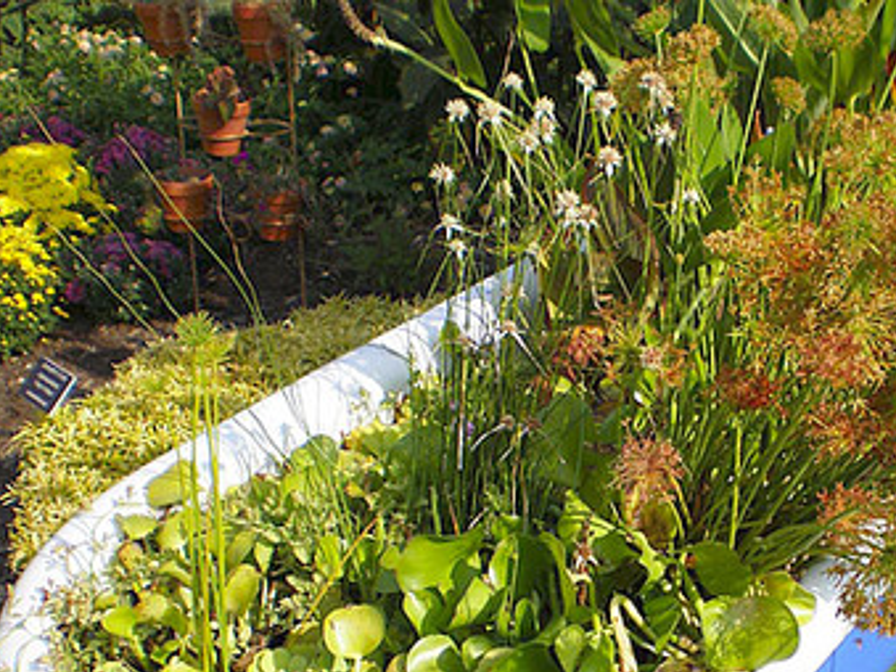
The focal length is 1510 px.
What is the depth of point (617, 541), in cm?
139.4
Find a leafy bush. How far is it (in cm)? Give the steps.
Pixel: (162, 411)
Opposite edges: (9, 496), (416, 305)
Size in the image = √((416 − 9)² + (496 − 305)²) = 450 px
True size ≈ 55.1 cm
Depth = focal length × true size / size in the image = 1510 × 55.1 / 450 = 184.9 cm
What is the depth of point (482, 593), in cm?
139.4
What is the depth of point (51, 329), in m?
2.52
